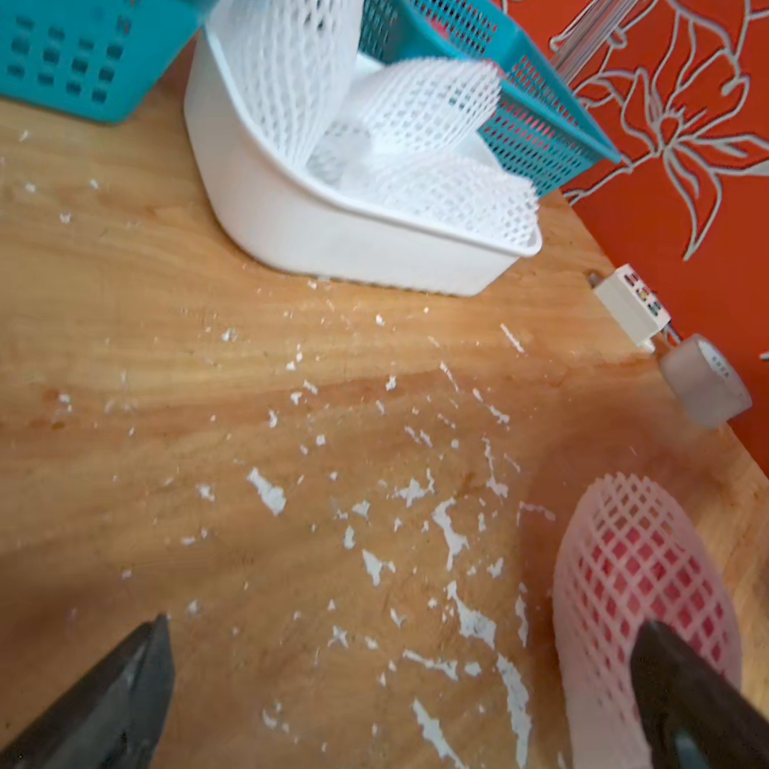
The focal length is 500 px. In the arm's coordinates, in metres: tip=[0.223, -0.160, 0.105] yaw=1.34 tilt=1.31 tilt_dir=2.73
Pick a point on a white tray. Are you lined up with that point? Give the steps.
White tray: pixel (305, 228)
Where the gripper would land if lowered vertically: (228, 735)
Error right in the image ~ -0.026 m (as if seen from straight overhead; perspective puts the point's pixel right of the landing spot)
Error up in the image ~ 0.188 m
Image right, in the arm's axes = (cos(yaw), sin(yaw)) = (cos(1.34), sin(1.34)) = (0.229, 0.973)
Image up, in the arm's axes = (-sin(yaw), cos(yaw)) = (-0.973, 0.229)
Move = error right * image right + error up * image up = -0.026 * (0.229, 0.973) + 0.188 * (-0.973, 0.229) = (-0.189, 0.018) m
Target = tip + move = (0.223, -0.160) + (-0.189, 0.018) = (0.034, -0.142) m
Length of the move = sqrt((-0.189)**2 + 0.018**2) = 0.190 m
Lined up (within 0.02 m)? 0.190 >= 0.02, so no
